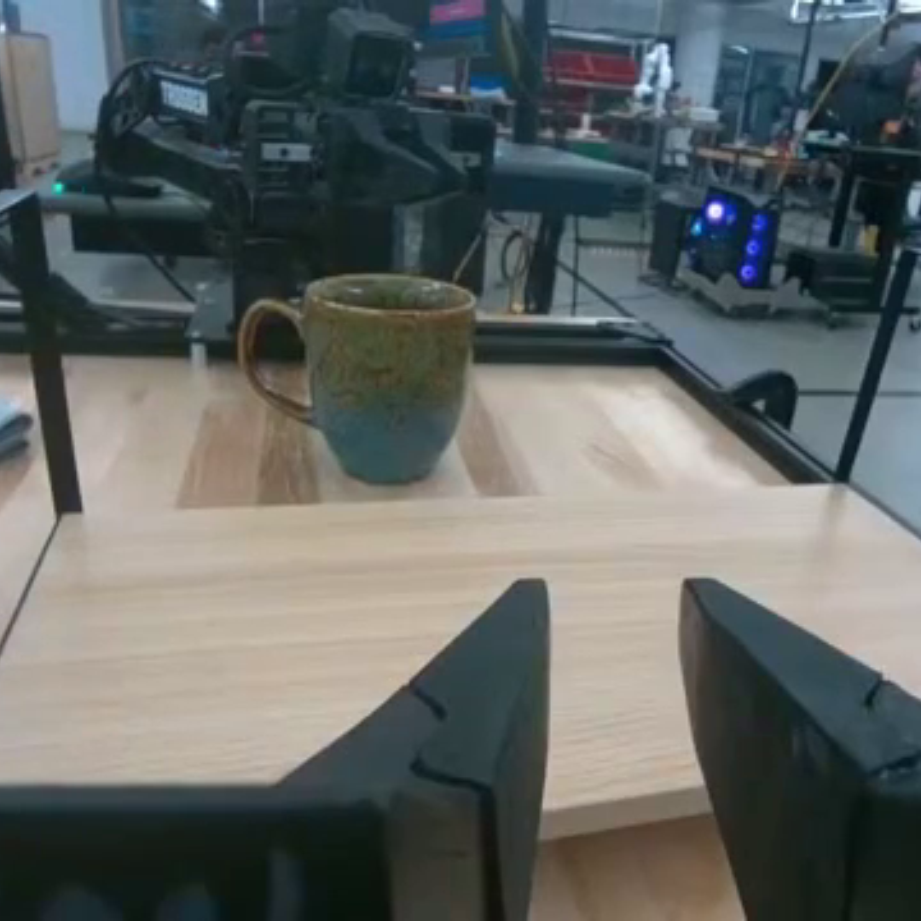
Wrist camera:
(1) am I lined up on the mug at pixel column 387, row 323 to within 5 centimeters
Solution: nope
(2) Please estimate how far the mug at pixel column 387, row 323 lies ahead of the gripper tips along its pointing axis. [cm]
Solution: 35.4
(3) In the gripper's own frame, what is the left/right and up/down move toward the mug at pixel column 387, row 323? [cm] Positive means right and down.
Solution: [-9.1, 3.1]
